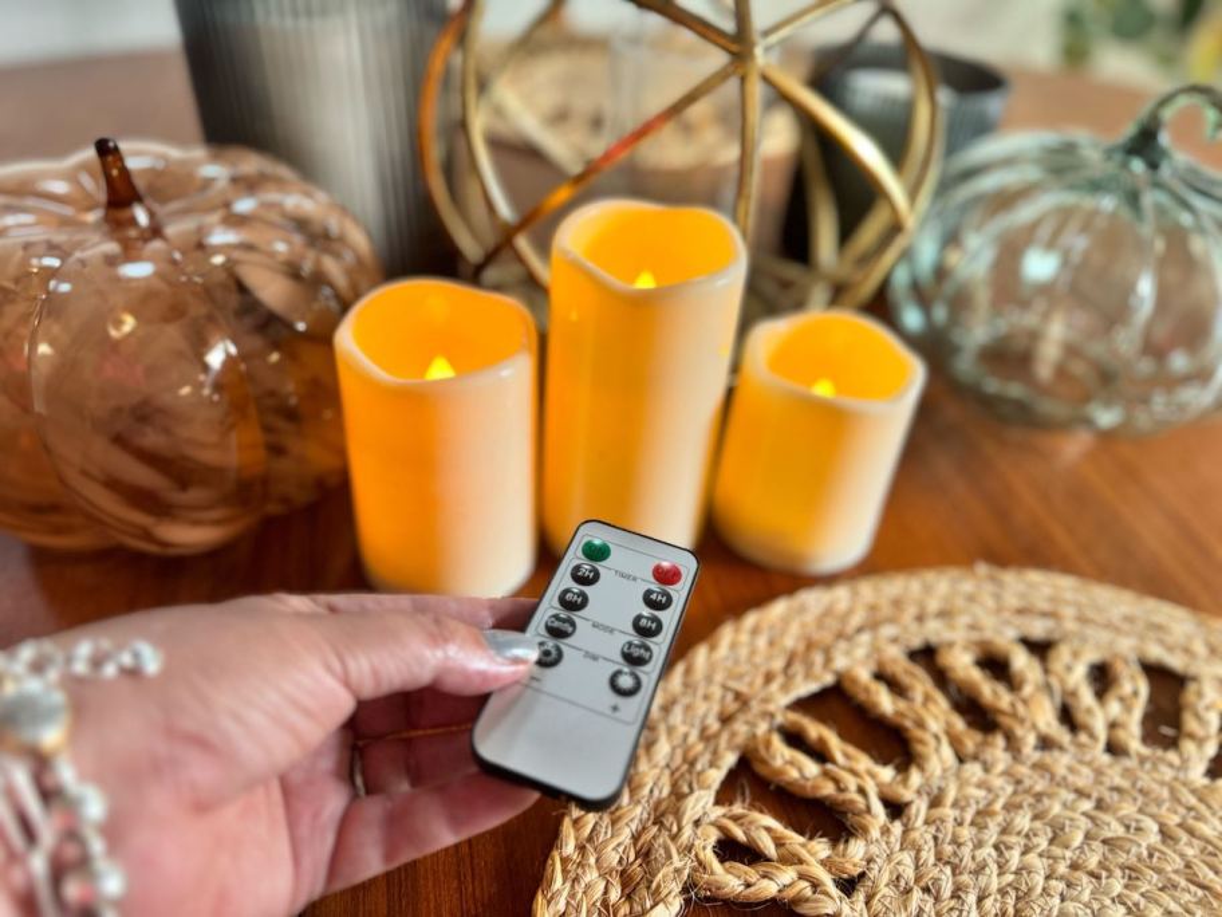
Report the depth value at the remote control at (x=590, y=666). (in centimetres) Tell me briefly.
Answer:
The camera sees the remote control at (x=590, y=666) at a depth of 42.6 centimetres.
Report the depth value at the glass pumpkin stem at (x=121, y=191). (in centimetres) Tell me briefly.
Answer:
The camera sees the glass pumpkin stem at (x=121, y=191) at a depth of 48.7 centimetres.
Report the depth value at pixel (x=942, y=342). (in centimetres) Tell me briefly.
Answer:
The camera sees pixel (x=942, y=342) at a depth of 66.6 centimetres.
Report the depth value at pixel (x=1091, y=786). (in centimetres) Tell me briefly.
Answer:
The camera sees pixel (x=1091, y=786) at a depth of 47.2 centimetres.
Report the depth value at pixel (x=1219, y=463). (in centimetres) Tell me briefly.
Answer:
The camera sees pixel (x=1219, y=463) at a depth of 64.7 centimetres.
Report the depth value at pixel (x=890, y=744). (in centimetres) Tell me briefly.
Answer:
The camera sees pixel (x=890, y=744) at a depth of 48.8 centimetres.
